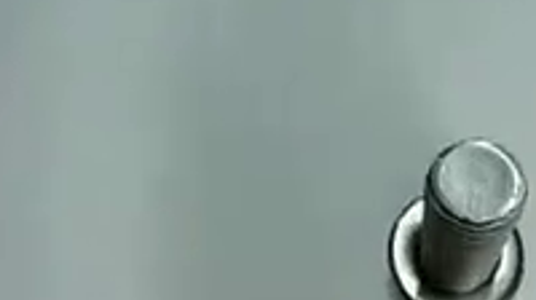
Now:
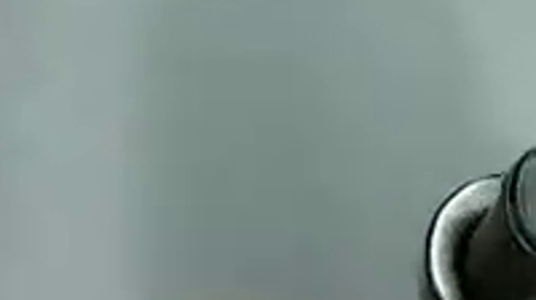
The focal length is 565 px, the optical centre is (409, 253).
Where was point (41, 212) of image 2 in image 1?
[71, 238]
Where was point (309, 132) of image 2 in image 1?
[296, 168]
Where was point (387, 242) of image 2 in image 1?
[360, 253]
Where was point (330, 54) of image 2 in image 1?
[312, 106]
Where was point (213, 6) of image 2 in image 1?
[215, 68]
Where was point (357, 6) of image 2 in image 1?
[333, 66]
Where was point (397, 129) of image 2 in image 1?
[367, 164]
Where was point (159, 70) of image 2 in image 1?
[171, 121]
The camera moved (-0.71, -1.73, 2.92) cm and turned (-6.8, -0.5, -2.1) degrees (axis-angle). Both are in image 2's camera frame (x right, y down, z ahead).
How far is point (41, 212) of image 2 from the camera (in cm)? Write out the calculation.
In image 1: (71, 238)
Lens distortion: too large to triangulate
Estimated depth ≈ 13.6 cm
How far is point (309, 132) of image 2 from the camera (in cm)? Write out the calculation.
In image 1: (296, 168)
Lens distortion: small
With the camera's turn undone = (296, 168) rotated by (6.8, 0.5, 2.1) degrees = (303, 94)
Shift in y = 94 − 132 = -38 px
Pixels from centre = 94 − 253 = -159 px
Depth = (focal length × move down − pixels from centre × move ahead) / shift = (565 × (-1.73) − (-159) × 2.92) / (-38) = (-977.45 − (-464.28)) / (-38) = -513.17 / (-38) = 13.5 cm
